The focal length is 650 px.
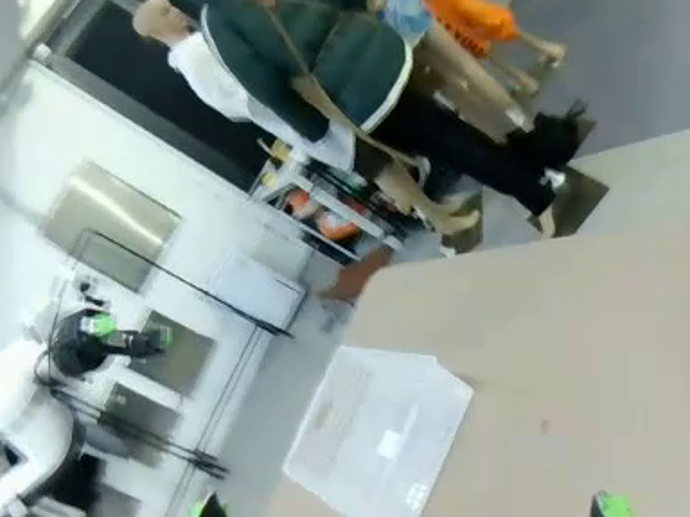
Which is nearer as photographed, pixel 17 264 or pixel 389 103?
pixel 389 103

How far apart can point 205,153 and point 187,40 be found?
2.040 meters

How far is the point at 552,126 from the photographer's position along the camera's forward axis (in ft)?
8.014

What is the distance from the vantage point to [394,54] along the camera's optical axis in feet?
6.532

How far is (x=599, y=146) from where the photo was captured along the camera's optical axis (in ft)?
7.506

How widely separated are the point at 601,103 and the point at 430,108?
2.611 ft

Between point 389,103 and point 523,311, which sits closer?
point 523,311

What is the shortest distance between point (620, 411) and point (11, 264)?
3.944 m

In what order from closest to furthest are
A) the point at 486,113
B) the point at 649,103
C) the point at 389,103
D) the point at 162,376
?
the point at 389,103 → the point at 649,103 → the point at 486,113 → the point at 162,376

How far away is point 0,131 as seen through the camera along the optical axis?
3756 millimetres

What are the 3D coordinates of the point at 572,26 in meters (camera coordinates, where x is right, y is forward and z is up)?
(1.108, 2.987, 1.186)

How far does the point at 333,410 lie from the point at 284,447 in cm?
249.8

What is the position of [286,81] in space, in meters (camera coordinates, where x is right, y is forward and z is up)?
(-0.188, 2.000, 0.557)

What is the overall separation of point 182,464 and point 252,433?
2.106 ft

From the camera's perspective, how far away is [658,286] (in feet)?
1.923

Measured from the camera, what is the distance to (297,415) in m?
3.390

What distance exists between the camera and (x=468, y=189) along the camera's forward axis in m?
3.054

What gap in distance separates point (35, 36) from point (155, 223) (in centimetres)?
149.8

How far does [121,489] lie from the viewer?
12.735 feet

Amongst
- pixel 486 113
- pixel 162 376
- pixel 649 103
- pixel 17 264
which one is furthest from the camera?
pixel 162 376

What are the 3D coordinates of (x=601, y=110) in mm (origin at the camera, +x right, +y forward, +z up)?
(993, 2387, 601)

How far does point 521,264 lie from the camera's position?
80.6 centimetres

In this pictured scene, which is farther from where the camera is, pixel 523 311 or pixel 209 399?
pixel 209 399
